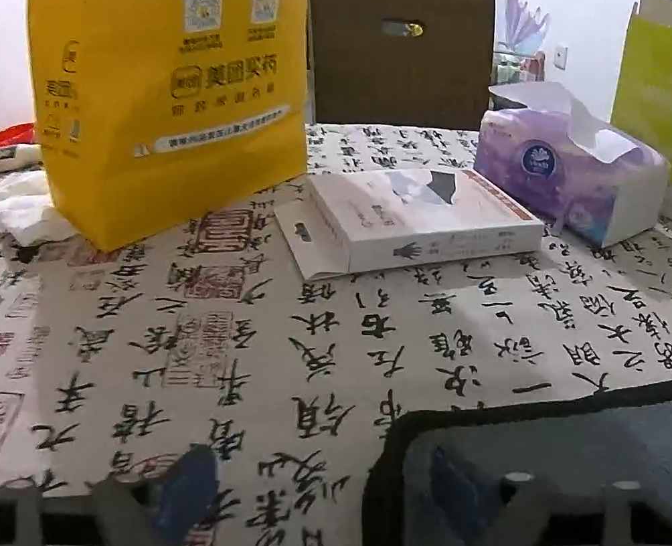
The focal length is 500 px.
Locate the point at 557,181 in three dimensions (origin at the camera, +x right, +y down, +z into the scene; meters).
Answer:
(0.155, -0.067, 0.323)

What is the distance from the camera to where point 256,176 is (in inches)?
13.43

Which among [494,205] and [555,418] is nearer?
[555,418]

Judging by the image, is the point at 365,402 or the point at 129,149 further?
the point at 129,149

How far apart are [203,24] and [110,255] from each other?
0.148 m

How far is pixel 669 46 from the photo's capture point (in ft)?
1.020

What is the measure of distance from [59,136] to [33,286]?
0.323 ft

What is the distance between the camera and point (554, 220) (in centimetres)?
34.4

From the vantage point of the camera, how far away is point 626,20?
1.166m

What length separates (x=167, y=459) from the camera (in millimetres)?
169

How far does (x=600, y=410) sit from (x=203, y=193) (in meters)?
0.260

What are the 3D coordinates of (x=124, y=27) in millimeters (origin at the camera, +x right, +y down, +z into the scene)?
(-107, -130, 220)

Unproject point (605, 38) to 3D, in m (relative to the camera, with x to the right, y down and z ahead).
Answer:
(0.855, -0.776, 1.308)

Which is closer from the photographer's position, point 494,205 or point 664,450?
point 664,450

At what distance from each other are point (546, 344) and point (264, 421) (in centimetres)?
14.1

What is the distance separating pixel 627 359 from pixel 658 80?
261 millimetres

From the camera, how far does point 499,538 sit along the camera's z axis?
68 millimetres

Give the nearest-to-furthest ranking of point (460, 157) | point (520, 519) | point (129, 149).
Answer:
1. point (520, 519)
2. point (129, 149)
3. point (460, 157)

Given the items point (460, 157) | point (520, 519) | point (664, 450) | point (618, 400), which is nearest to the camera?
point (520, 519)

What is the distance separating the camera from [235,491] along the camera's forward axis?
0.160m

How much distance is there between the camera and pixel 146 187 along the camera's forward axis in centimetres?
28.0

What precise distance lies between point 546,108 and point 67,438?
347 mm

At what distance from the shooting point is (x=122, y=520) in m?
0.072
